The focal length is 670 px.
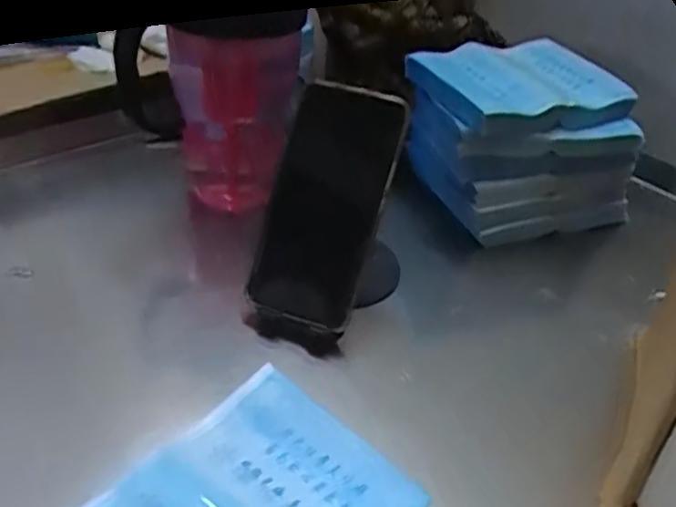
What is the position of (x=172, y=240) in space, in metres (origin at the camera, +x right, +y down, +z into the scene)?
(-0.138, -0.011, 0.563)

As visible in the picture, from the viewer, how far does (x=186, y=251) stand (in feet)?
1.888

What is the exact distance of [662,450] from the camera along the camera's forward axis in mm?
339

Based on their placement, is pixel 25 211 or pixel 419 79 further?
pixel 25 211

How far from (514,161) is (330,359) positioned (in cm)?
22.1

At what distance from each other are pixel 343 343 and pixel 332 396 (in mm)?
38

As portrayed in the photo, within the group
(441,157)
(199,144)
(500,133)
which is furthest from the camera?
(199,144)

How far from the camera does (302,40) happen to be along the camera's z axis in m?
0.540

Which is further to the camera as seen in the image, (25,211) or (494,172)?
(25,211)

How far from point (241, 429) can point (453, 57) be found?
1.253 feet

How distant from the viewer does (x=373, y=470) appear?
1.195 ft

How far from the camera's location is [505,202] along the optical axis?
0.557 metres

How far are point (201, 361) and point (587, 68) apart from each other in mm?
467

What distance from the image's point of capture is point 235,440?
373 millimetres

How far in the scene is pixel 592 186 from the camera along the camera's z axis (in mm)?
579

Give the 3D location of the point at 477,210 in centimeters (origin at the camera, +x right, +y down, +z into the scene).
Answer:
(11.6, -3.6, 55.8)

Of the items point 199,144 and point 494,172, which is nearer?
point 494,172

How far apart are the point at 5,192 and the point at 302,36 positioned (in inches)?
13.44

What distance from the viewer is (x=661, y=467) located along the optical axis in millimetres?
341

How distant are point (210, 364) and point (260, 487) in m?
0.365

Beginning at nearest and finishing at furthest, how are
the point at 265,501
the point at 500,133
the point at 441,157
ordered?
the point at 265,501 → the point at 500,133 → the point at 441,157

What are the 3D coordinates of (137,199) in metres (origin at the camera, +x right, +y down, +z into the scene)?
(-0.195, -0.053, 0.653)

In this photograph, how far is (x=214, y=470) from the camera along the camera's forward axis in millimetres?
356
